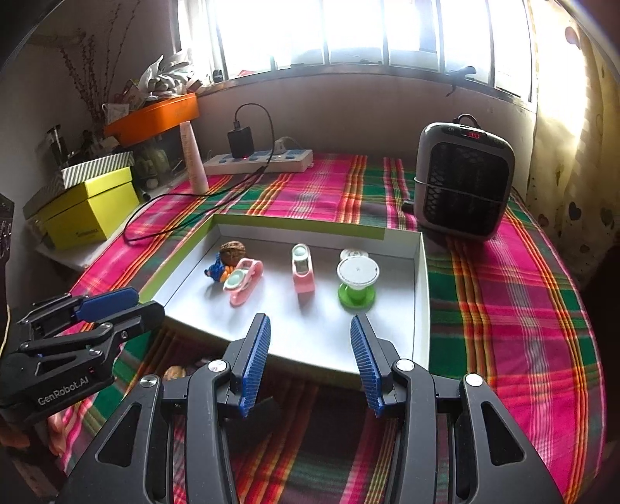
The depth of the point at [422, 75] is 375 mm.
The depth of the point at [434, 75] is 367 mm.
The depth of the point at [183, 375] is 140 mm.
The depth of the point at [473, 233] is 232 mm.
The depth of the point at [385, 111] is 455 mm.
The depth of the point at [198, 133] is 583 mm.
